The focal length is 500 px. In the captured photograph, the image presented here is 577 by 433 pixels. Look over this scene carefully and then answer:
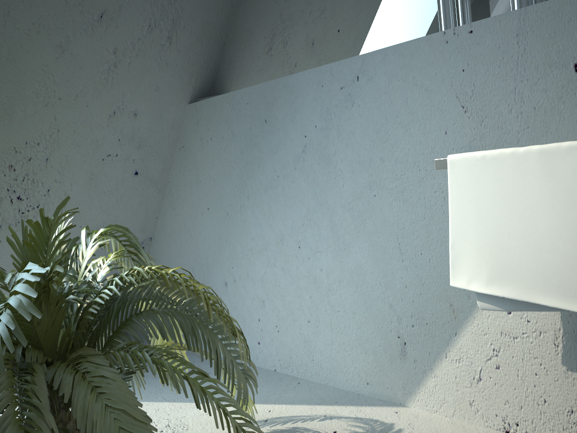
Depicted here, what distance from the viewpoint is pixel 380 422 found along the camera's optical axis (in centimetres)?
169

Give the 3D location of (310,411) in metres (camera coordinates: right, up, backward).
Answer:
(0.08, -0.71, -1.82)

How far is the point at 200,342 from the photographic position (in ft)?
4.18

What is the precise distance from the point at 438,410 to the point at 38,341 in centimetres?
126

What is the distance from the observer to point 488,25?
4.49ft

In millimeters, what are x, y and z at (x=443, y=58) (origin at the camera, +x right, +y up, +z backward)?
(455, 464, -1471)

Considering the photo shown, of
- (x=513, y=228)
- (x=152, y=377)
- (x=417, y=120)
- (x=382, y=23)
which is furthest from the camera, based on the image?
(x=152, y=377)

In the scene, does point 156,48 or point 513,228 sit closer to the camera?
point 513,228

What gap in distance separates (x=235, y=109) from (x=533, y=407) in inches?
59.8

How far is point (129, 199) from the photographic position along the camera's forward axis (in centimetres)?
241

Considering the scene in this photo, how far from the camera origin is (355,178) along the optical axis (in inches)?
69.0

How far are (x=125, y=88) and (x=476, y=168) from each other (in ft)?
4.71

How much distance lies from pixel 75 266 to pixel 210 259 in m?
1.05

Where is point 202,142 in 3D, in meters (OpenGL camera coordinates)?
(-0.39, 0.34, -2.28)

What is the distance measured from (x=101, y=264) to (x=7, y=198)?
757mm

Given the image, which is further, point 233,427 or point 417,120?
point 417,120

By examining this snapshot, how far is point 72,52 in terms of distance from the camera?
1.80 meters

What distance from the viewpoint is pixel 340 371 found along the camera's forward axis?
76.9 inches

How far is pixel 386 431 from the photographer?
1.63 m

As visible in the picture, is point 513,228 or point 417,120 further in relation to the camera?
point 417,120

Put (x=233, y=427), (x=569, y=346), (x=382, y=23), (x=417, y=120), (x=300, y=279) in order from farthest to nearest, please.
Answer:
(x=300, y=279) → (x=382, y=23) → (x=417, y=120) → (x=569, y=346) → (x=233, y=427)

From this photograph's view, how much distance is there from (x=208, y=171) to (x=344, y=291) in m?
0.86

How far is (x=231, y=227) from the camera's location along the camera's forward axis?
2.25m
